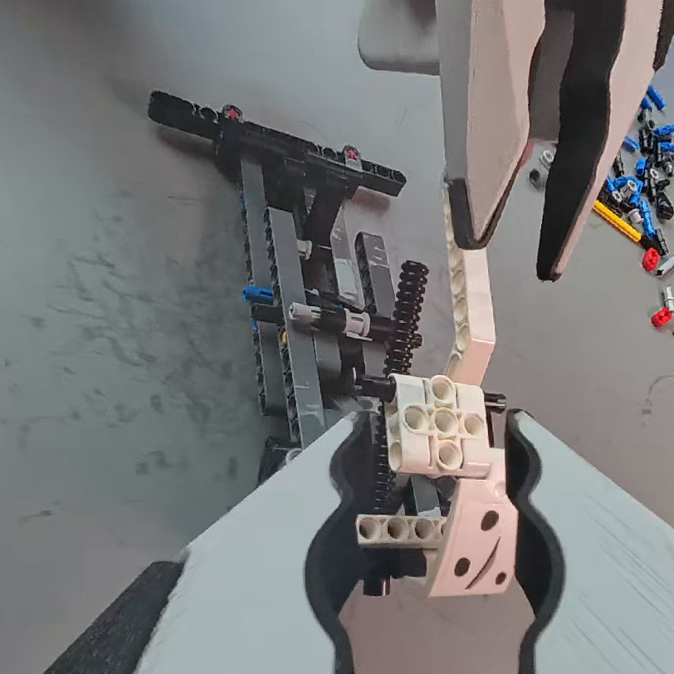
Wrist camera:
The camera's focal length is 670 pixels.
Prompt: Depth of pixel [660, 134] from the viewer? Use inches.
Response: That's 18.0in.

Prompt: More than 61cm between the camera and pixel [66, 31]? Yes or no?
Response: no

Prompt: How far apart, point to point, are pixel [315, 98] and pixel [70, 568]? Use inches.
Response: My estimate is 9.0in.

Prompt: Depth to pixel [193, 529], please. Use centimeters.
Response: Depth: 21.0cm.

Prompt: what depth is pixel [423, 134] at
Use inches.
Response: Depth: 14.0in.

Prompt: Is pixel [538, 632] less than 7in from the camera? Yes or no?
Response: yes

